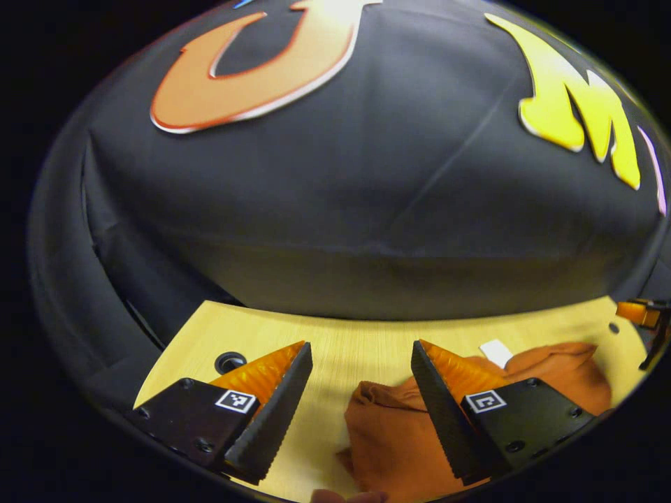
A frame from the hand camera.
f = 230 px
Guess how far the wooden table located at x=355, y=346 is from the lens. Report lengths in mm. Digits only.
336

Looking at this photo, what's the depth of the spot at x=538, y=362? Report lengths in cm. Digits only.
21.0

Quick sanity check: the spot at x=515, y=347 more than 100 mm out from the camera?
Yes.

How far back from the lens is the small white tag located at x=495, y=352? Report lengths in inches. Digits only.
10.5

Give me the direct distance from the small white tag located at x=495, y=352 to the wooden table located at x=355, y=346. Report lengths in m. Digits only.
0.245

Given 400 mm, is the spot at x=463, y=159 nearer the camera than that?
Yes.

